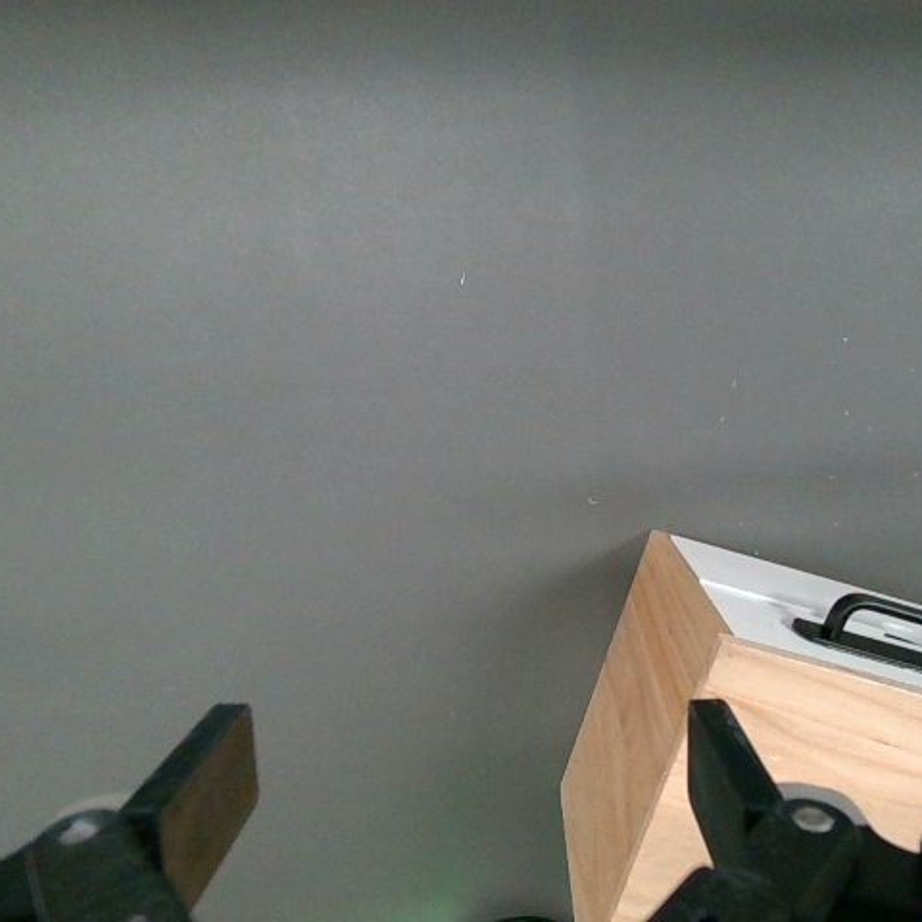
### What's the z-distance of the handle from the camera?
46.4cm

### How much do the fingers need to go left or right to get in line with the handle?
right: 21.8cm

